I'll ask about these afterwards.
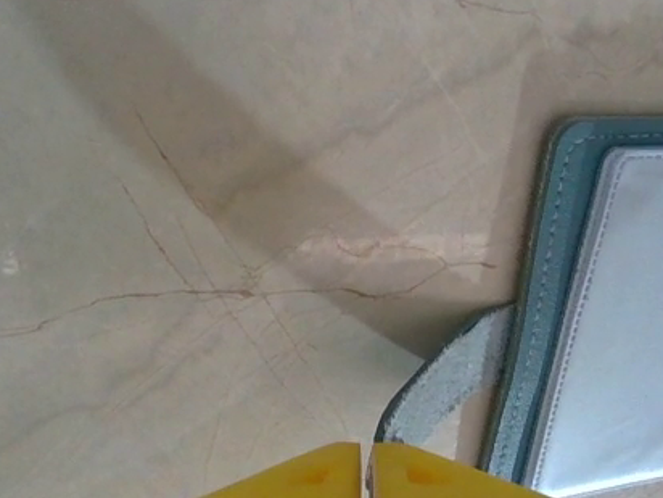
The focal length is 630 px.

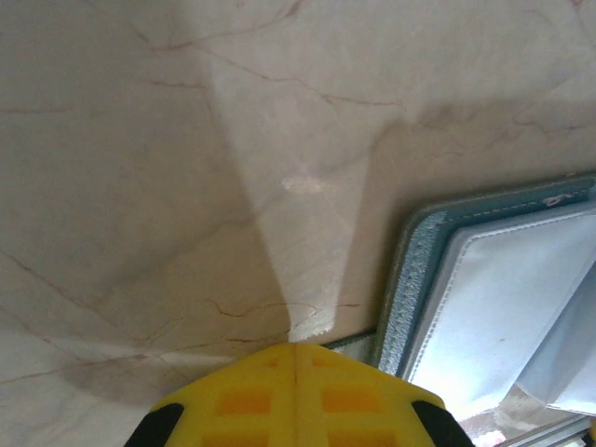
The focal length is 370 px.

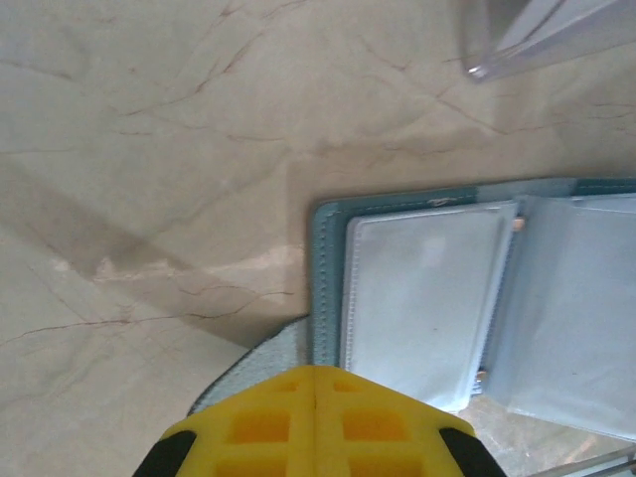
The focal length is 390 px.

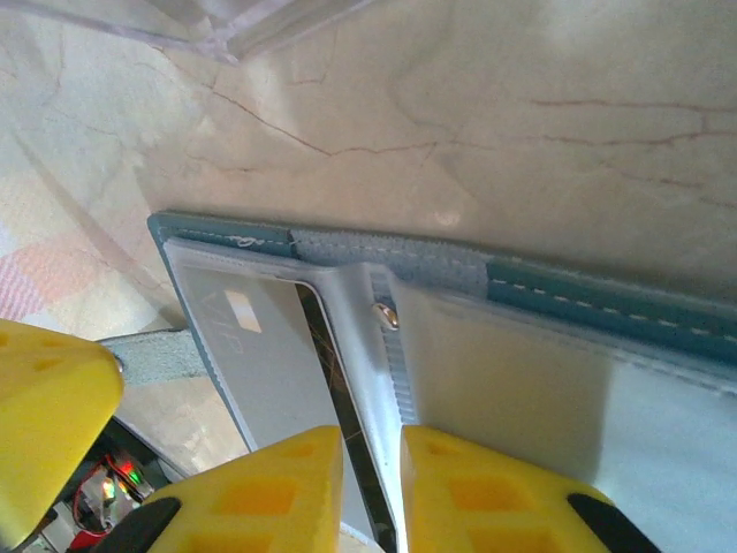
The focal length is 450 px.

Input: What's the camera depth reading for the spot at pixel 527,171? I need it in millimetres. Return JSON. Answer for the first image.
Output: {"value_mm": 123}
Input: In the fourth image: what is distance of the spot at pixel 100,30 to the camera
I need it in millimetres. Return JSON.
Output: {"value_mm": 101}
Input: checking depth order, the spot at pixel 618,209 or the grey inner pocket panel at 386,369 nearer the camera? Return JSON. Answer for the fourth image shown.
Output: {"value": "spot at pixel 618,209"}
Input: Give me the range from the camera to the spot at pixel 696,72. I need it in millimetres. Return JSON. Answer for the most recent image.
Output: {"value_mm": 45}
